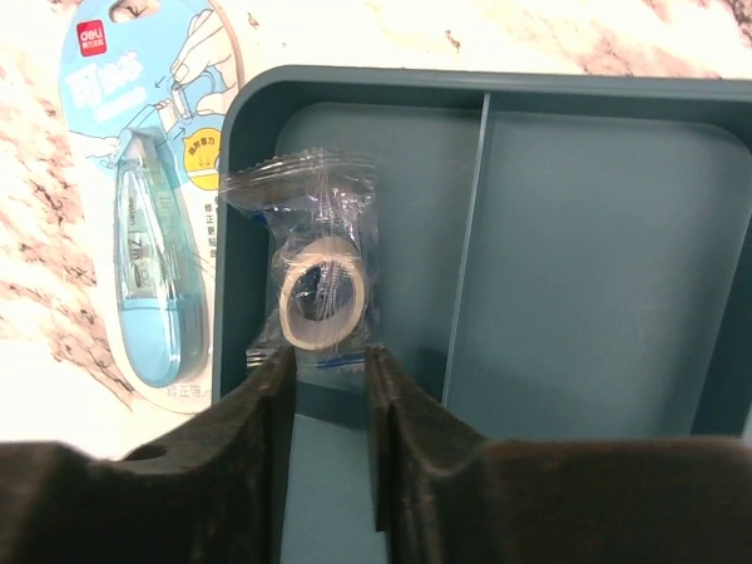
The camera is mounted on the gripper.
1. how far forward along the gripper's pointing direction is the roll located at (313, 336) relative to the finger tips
9 mm.
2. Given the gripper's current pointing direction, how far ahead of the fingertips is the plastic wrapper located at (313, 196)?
39 mm.
